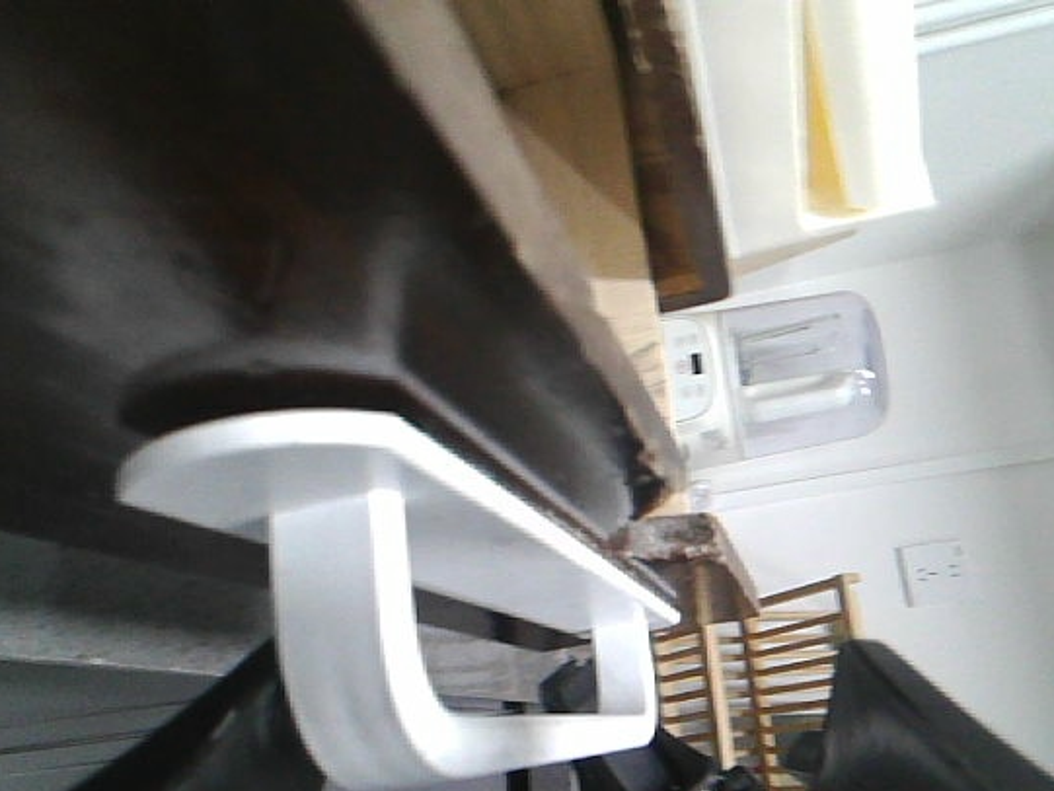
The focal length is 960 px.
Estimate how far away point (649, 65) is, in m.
0.26
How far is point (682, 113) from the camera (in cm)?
27.7
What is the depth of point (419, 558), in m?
0.12
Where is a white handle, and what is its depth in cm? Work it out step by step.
Pixel: (376, 515)
Opposite edges: (298, 725), (478, 473)
Span in the image = √((478 - 298)² + (725 - 473)²) = 310 px
Physical span ≈ 2.8 cm
Distance from the camera = focal length × physical span / span in the image = 960 × 2.8 / 310 = 8.7 cm
